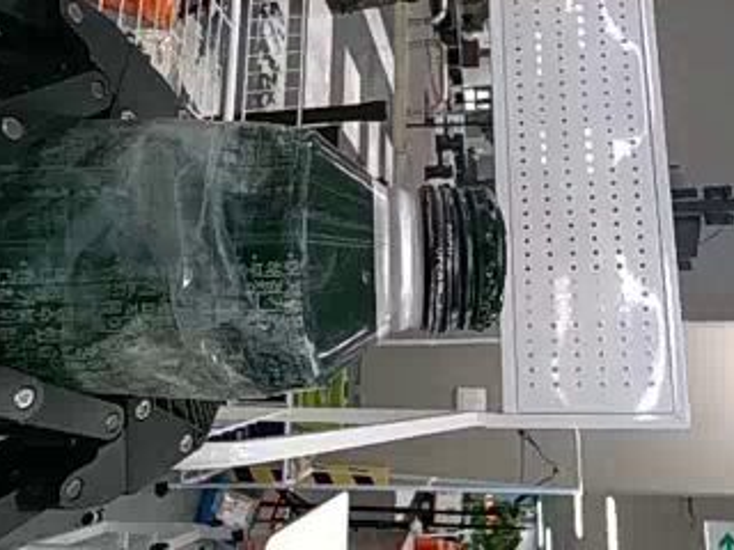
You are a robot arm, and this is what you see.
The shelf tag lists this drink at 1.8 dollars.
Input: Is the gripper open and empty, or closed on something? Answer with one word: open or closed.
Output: Closed
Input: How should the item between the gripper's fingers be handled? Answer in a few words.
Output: Grip firmly without crushing it
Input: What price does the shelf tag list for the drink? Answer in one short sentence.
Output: The drink is listed at 1.8 dollars.
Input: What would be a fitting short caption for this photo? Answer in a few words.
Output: Robot gripper with a green container
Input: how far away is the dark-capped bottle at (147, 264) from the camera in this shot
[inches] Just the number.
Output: 3.7
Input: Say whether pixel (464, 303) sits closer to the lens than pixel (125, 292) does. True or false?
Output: false
